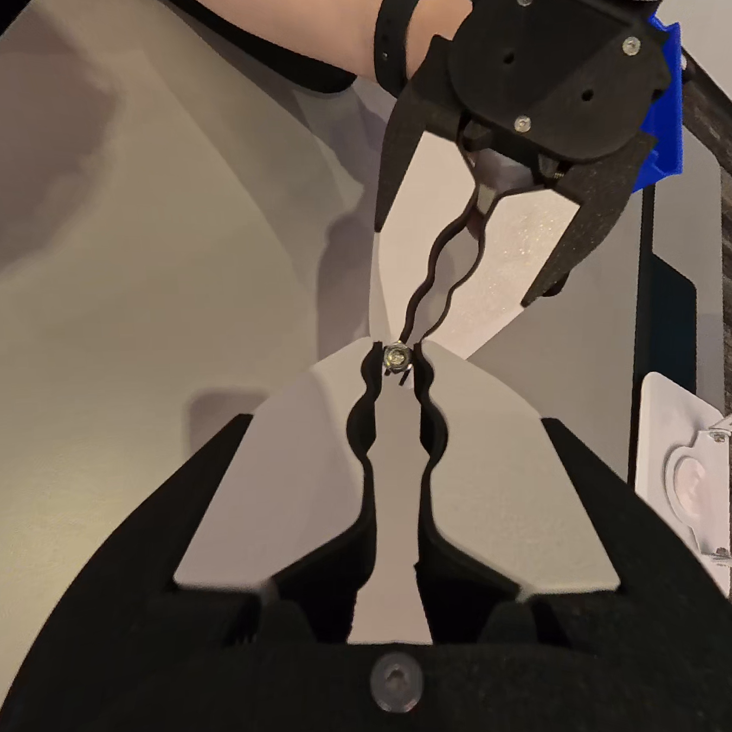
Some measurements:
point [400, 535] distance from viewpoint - 31 centimetres
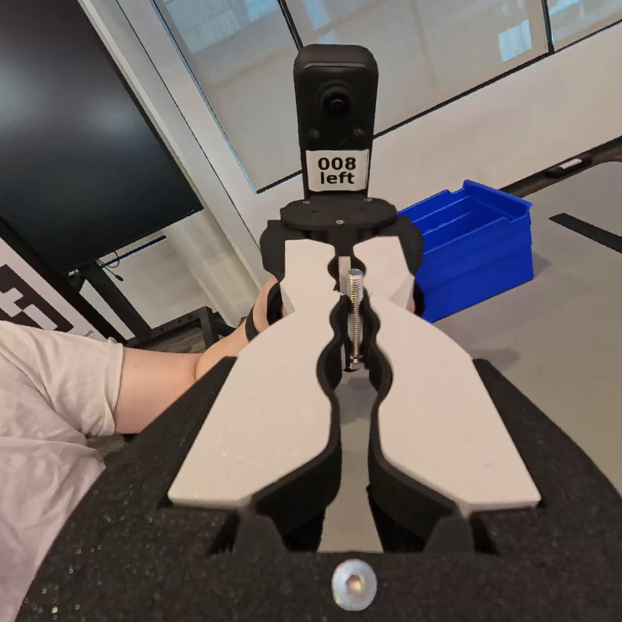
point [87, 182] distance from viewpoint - 160 centimetres
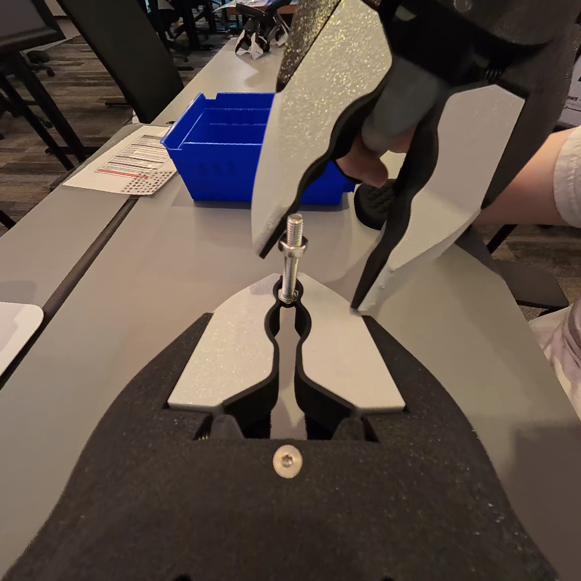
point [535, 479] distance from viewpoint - 21 centimetres
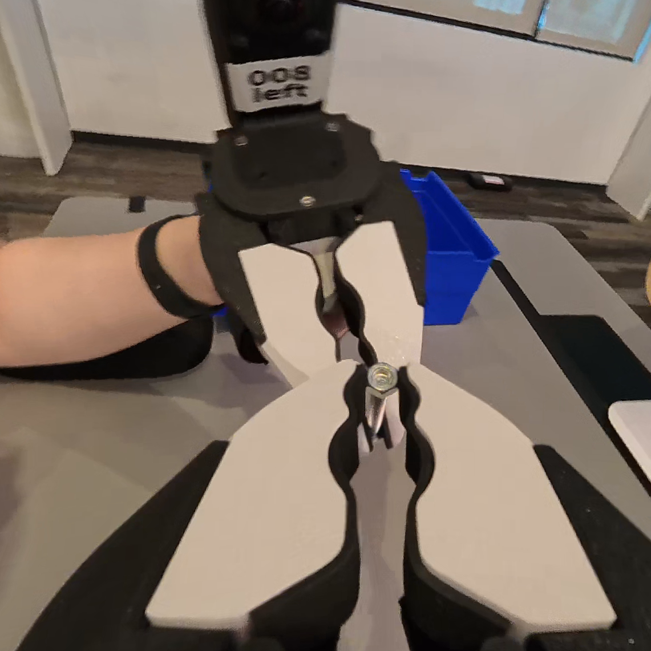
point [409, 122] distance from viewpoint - 291 centimetres
